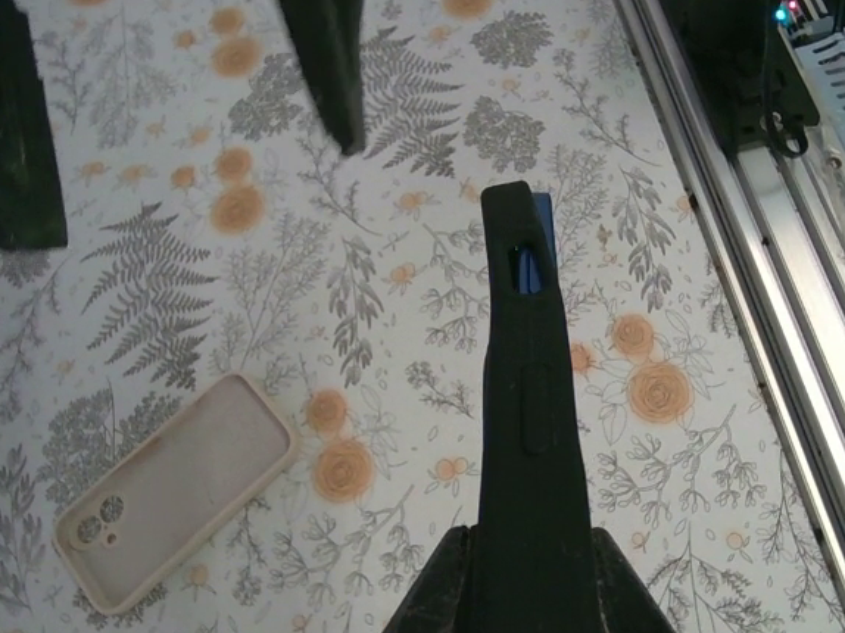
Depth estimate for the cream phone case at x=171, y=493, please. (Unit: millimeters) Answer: The camera is 400 millimeters from the cream phone case at x=171, y=493.
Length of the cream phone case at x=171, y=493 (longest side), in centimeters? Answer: I make the cream phone case at x=171, y=493 about 15.5 centimeters.
